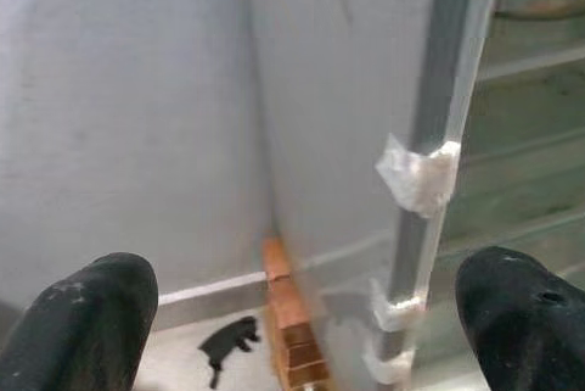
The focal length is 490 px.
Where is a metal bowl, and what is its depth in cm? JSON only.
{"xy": [538, 3], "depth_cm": 36.5}
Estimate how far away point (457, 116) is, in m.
0.252
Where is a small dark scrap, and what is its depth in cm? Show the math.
Position in the image: (232, 336)
Edge pixels: (209, 364), (253, 317)
Apparent size = sqrt((253 - 209)^2 + (364 - 317)^2) = 64 px
Actual size ≈ 12.5 cm
Distance from the camera = focal length * actual size / apparent size = 490 * 12.5 / 64 = 95.7 cm
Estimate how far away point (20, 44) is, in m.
0.589
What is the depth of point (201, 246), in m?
0.884
